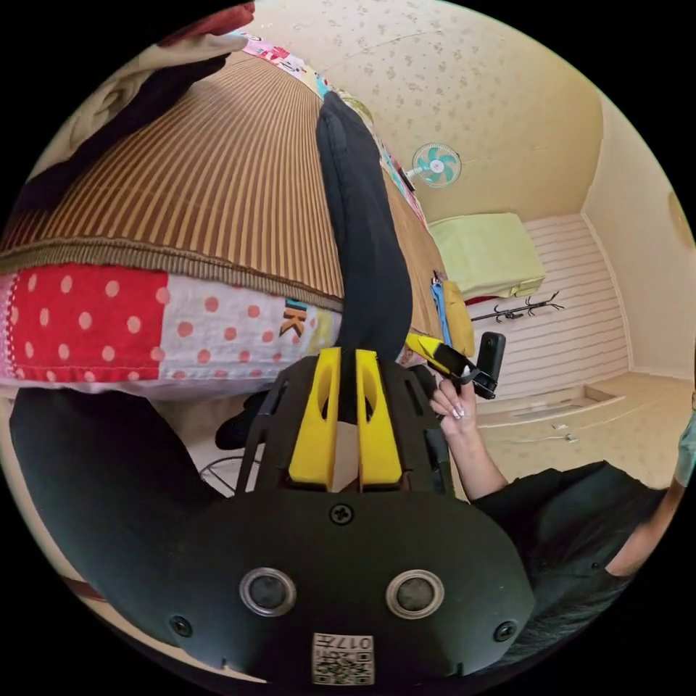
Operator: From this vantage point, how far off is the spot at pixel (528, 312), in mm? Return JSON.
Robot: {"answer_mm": 1851}
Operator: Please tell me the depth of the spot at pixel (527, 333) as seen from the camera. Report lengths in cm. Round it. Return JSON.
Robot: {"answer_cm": 191}
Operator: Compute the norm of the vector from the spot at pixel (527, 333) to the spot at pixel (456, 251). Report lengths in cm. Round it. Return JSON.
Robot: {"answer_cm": 129}
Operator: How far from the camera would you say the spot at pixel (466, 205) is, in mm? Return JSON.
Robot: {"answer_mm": 1695}
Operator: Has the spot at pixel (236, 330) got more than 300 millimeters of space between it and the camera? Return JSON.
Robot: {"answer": false}
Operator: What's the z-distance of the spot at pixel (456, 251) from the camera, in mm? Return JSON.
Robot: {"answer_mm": 1920}
